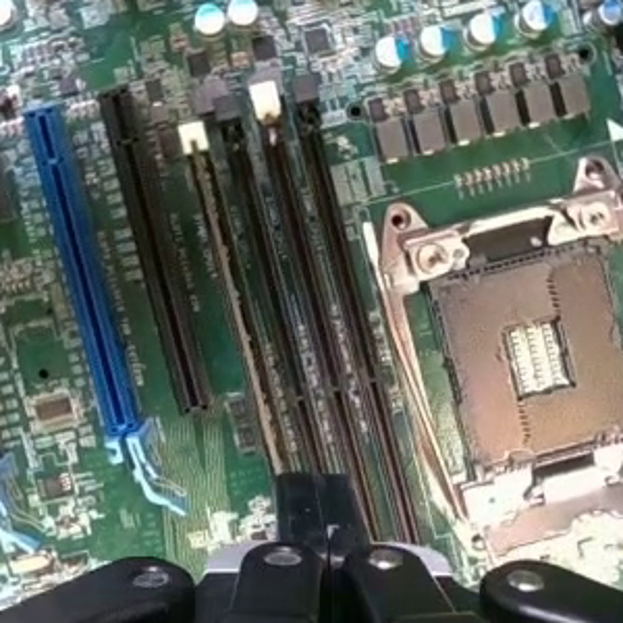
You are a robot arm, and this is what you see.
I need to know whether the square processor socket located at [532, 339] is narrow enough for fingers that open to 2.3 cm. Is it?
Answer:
no
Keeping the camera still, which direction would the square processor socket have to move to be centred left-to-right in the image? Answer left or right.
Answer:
left
